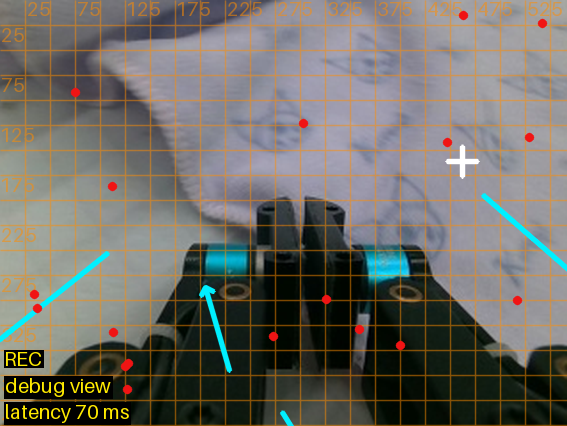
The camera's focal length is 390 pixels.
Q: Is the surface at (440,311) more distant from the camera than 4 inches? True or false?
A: False
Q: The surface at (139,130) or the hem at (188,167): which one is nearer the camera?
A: Between the surface at (139,130) and the hem at (188,167), the one that comes first in depth is the hem at (188,167).
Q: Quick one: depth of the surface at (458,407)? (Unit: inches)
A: The surface at (458,407) sits 2.0 inches from the camera.
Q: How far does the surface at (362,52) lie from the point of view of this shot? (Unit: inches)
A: From the lens, the surface at (362,52) is about 6.5 inches away.
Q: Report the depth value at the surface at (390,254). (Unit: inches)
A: Looking through the camera, the surface at (390,254) is about 3.3 inches away.
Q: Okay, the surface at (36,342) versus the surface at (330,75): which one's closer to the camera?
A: Of the surface at (36,342) and the surface at (330,75), the one in front from the camera's view is the surface at (36,342).
